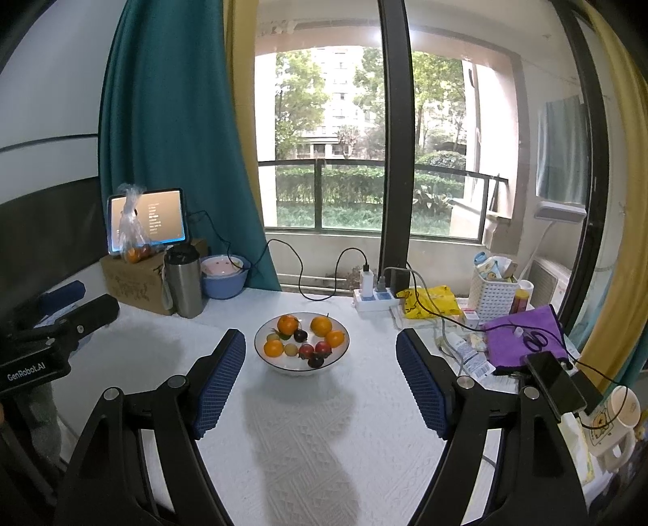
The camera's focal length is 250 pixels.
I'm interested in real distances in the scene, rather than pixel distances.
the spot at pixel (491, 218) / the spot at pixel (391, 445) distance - 219.6cm.
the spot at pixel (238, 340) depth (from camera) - 11.0cm.
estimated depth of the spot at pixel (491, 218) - 180.6cm.
